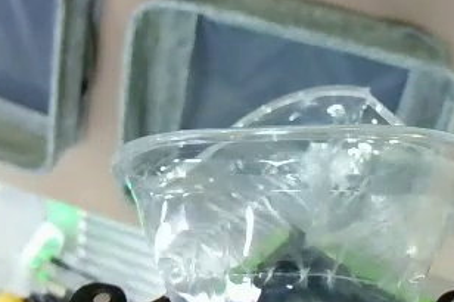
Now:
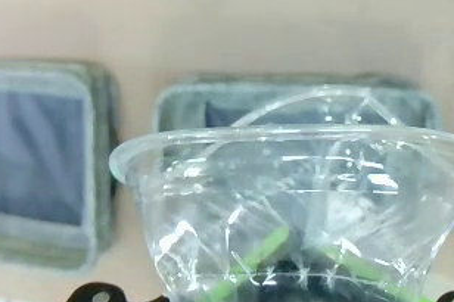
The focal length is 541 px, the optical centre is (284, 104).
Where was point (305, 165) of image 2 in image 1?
moved
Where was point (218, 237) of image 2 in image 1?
moved
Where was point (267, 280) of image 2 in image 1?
moved
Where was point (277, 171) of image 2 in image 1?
moved
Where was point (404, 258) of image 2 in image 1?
moved
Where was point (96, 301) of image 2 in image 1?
on the gripper
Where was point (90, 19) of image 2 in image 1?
out of view
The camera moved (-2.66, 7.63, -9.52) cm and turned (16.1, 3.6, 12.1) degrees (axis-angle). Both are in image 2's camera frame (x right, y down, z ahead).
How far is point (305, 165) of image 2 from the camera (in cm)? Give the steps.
Same point in image 1: it moved, so can't triangulate
Depth by eye ≈ 11.9 cm
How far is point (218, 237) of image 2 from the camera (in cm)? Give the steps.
Same point in image 1: it moved, so can't triangulate
Depth by eye ≈ 11.1 cm
